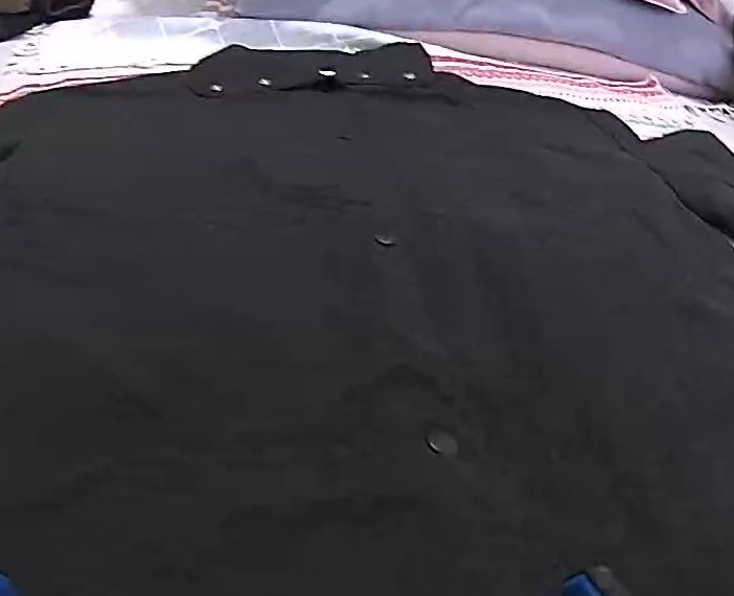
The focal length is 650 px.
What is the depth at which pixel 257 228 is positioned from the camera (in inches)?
15.14

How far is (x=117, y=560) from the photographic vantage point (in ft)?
0.633

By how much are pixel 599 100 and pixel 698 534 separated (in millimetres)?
614

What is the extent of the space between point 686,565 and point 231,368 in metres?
0.218

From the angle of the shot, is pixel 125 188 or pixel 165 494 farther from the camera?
pixel 125 188

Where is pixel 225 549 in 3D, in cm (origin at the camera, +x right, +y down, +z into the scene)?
(-4.8, 8.6, 20.4)

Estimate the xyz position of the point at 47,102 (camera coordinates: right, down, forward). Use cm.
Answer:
(-27.6, -18.5, 50.5)

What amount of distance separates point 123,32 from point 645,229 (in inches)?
27.06

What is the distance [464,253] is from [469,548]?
21.8cm

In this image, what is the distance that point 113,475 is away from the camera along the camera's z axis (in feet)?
0.730

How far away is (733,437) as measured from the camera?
292 mm

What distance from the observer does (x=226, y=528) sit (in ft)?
0.694

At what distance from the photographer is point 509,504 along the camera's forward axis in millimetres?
241

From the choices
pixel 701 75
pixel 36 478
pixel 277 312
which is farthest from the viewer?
pixel 701 75

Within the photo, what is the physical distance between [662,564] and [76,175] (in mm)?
413

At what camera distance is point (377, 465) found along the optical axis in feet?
0.810

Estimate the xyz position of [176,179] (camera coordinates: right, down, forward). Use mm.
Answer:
(-125, -82, 413)

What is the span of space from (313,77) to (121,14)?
47.0 cm

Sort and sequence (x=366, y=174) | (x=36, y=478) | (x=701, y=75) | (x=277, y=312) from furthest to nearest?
(x=701, y=75)
(x=366, y=174)
(x=277, y=312)
(x=36, y=478)

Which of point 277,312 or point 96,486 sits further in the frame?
point 277,312

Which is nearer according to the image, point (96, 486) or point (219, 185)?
point (96, 486)

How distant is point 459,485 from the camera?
0.245 metres

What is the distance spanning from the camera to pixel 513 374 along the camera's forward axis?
0.314 metres
